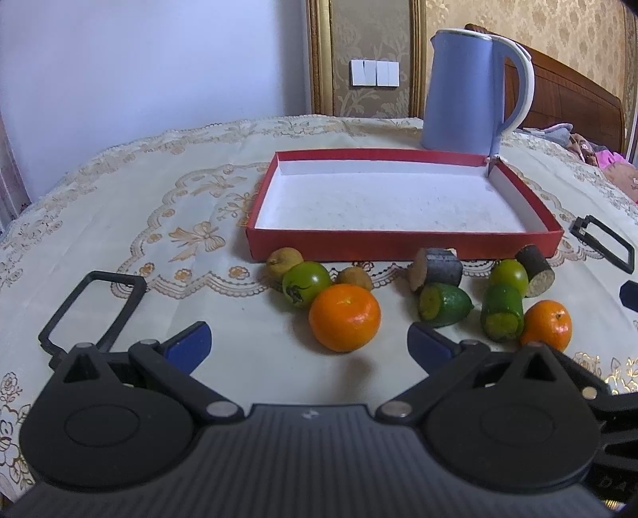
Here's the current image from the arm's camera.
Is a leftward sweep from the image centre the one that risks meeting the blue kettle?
No
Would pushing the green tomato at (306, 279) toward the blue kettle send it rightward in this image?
Yes
